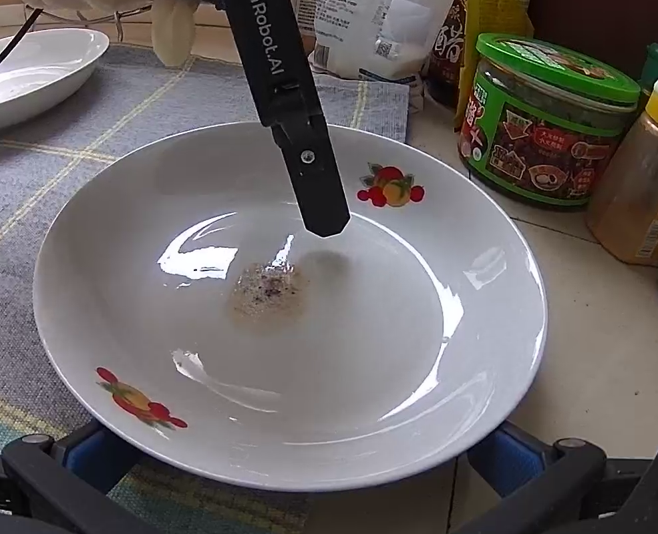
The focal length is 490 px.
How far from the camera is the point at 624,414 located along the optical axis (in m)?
0.171

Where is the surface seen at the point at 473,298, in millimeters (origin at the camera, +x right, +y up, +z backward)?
(49, -10, -162)

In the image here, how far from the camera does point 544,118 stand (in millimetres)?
236

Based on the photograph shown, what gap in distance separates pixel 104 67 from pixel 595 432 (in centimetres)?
42.4

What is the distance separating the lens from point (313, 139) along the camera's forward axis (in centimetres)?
15.3

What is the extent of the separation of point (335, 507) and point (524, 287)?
0.090m

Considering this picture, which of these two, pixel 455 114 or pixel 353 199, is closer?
pixel 353 199

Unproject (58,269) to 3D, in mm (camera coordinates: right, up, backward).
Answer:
(-81, 0, -134)

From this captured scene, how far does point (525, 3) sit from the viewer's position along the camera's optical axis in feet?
0.991

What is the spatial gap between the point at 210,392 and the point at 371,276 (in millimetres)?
71

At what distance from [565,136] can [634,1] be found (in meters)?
0.158

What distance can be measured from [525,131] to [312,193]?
0.481ft

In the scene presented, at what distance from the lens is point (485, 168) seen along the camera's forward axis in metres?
0.276

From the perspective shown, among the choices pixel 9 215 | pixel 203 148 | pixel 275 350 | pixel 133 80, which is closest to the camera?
pixel 275 350

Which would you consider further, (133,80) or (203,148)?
(133,80)

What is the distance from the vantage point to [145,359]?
0.136 metres

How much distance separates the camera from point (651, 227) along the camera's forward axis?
227 millimetres

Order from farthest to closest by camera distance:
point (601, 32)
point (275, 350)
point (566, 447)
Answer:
point (601, 32), point (275, 350), point (566, 447)

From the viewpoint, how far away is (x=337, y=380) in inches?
5.70

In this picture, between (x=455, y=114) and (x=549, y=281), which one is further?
(x=455, y=114)

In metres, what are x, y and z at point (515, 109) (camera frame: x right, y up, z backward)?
(0.100, 0.085, -0.244)

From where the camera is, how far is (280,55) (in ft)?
0.441

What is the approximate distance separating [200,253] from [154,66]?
0.885ft
